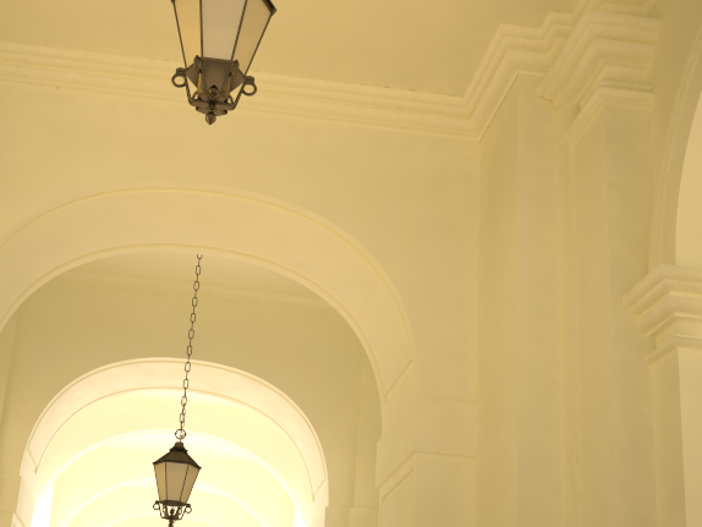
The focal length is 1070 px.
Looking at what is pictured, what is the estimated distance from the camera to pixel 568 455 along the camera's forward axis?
712 cm

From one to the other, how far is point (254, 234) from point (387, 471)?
2.36m

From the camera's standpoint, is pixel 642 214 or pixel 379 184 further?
pixel 379 184

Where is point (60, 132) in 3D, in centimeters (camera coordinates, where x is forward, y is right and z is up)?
(867, -237, 107)

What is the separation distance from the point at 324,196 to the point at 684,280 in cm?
327

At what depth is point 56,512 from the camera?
67.0 feet

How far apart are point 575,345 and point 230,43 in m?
3.55

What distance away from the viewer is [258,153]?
8906 mm

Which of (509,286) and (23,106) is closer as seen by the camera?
(509,286)

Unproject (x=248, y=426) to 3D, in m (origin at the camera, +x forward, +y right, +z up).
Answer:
(17.91, -1.72, -2.75)

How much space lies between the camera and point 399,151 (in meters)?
9.14

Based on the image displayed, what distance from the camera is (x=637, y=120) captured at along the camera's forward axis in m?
7.47

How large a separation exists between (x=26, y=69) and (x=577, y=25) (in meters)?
4.31

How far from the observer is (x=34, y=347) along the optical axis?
1249 cm

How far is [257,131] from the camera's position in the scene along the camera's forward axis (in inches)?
354

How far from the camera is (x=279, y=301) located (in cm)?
1323

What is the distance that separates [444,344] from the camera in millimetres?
8515

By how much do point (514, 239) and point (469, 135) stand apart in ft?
5.30

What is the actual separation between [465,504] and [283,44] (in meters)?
3.84

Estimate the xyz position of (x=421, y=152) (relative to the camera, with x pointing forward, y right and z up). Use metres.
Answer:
(9.17, 0.58, 0.92)

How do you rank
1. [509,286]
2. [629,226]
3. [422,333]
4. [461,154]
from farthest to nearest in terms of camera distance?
[461,154], [422,333], [509,286], [629,226]

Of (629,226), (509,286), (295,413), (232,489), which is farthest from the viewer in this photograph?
(232,489)

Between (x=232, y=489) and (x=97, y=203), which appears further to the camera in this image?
(x=232, y=489)
